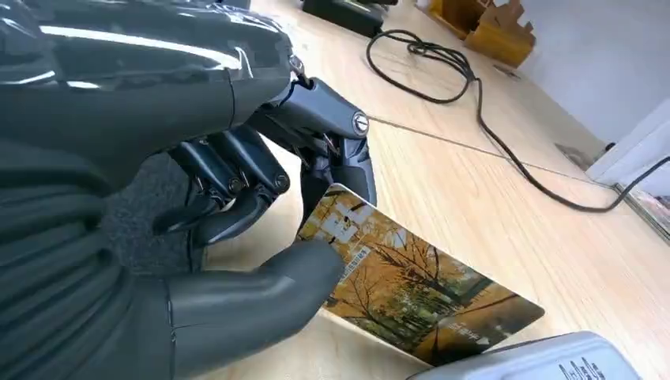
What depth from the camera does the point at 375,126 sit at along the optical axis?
0.27m

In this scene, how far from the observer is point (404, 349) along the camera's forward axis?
154mm

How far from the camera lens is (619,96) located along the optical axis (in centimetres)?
53.7

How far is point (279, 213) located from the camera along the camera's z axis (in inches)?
6.95

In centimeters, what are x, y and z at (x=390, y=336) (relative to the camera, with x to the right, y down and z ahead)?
(2.3, 6.5, 15.3)

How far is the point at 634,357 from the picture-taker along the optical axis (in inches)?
7.87

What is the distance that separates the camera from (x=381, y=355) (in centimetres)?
14.7

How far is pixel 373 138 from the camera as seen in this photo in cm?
25.0

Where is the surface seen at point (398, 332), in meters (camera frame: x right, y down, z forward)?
(0.026, 0.063, 0.152)

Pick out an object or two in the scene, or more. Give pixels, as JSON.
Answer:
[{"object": "card", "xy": [412, 277]}]

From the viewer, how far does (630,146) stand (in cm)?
35.7
